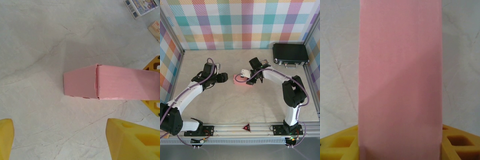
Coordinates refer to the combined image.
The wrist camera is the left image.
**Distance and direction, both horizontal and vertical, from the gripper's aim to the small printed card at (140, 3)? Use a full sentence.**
Lining up the fingers on the small printed card at (140, 3) means moving them 21.4 centimeters to the right and 6.9 centimeters up.

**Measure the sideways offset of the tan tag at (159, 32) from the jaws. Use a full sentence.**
The left/right gap between the gripper fingers and the tan tag at (159, 32) measures 26.6 centimeters to the right.

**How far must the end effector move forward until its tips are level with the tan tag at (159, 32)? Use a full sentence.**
In the gripper's forward direction, the gap from the tips to the tan tag at (159, 32) measures 31.6 centimeters.

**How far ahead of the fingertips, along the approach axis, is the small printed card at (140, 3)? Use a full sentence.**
In the pointing direction, the distance still to close between the jaws and the small printed card at (140, 3) is 34.5 centimeters.

